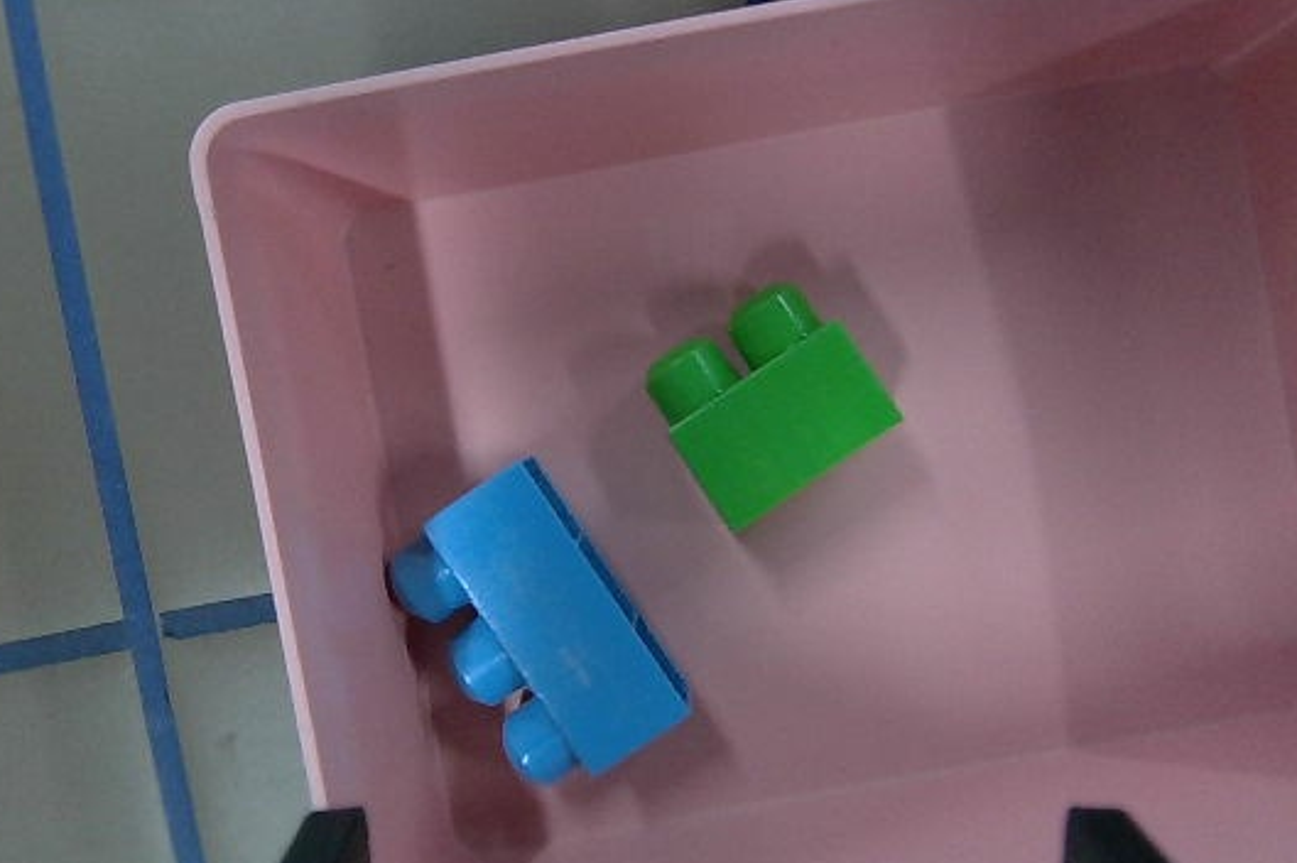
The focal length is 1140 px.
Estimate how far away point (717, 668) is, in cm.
39.7
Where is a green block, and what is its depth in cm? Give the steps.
Pixel: (758, 435)
Edge pixels: (681, 457), (851, 344)
Apparent size = √((851 - 681)² + (457 - 344)²) = 204 px
True size ≈ 6.4 cm
Depth = focal length × true size / apparent size = 1140 × 6.4 / 204 = 35.8 cm
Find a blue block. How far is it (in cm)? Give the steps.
Pixel: (557, 631)
Edge pixels: (451, 506), (621, 758)
Apparent size = √((621 - 451)² + (758 - 506)²) = 304 px
True size ≈ 9.7 cm
Depth = focal length × true size / apparent size = 1140 × 9.7 / 304 = 36.4 cm
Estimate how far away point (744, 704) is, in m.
0.397
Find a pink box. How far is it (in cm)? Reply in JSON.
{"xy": [1097, 190], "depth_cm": 39.2}
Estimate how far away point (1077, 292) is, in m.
0.392
